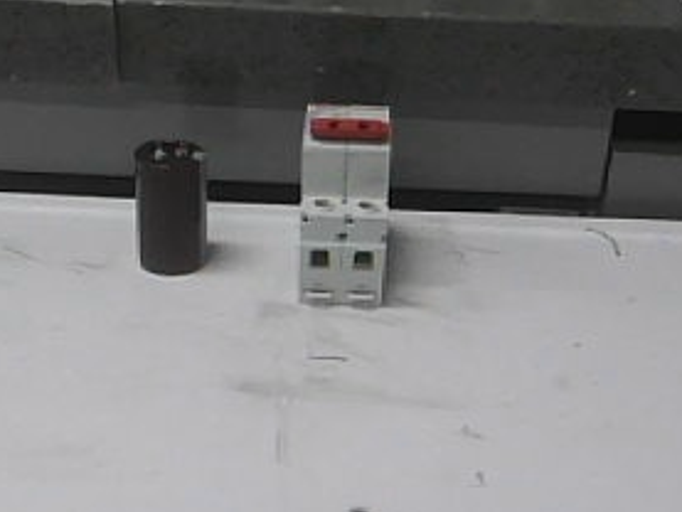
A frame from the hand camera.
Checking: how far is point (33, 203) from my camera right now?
About 57.5 centimeters.
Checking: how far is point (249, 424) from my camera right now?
About 42.8 centimeters.
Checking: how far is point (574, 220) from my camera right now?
About 58.3 centimeters.
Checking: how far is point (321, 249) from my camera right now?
About 48.9 centimeters.
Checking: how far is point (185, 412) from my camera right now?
About 43.3 centimeters.
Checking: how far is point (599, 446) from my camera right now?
About 42.5 centimeters.
